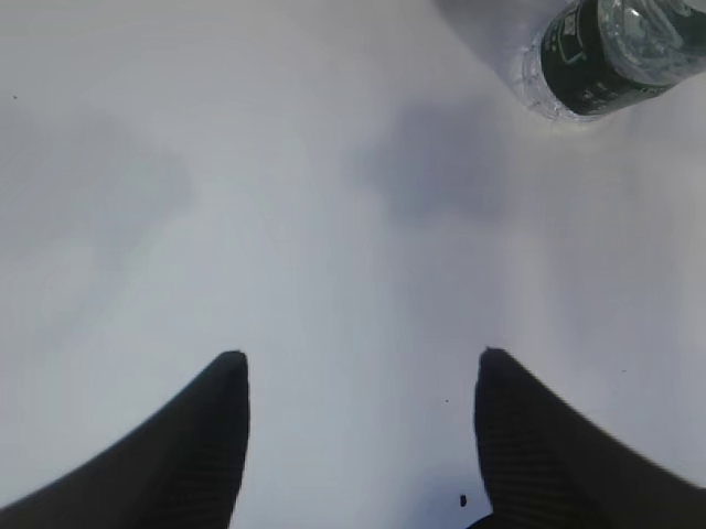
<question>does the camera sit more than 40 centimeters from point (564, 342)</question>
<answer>No.</answer>
